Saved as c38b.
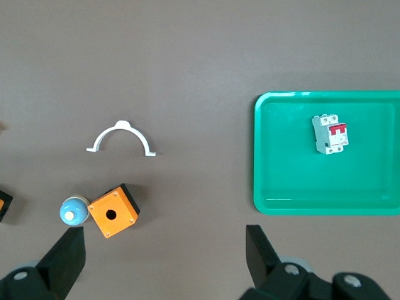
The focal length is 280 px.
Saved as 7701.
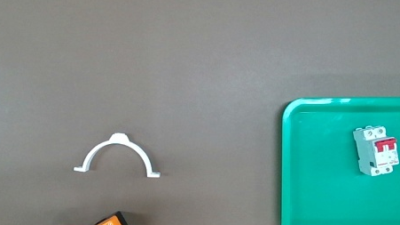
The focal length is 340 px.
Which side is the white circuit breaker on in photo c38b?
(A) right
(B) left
(A)
